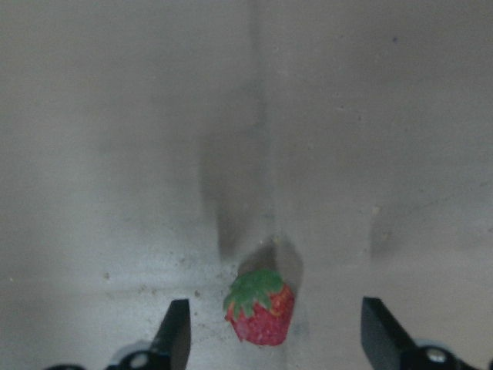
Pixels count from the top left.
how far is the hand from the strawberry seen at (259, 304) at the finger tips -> About 0.9 cm.
